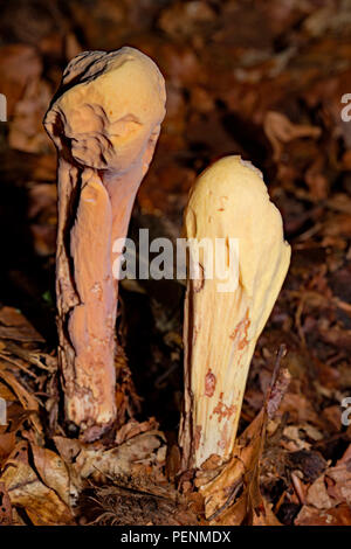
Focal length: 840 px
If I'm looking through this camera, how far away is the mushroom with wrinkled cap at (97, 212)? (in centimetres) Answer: 30.4
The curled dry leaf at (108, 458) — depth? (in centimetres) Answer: 34.7
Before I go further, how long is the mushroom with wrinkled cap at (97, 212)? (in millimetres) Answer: 139
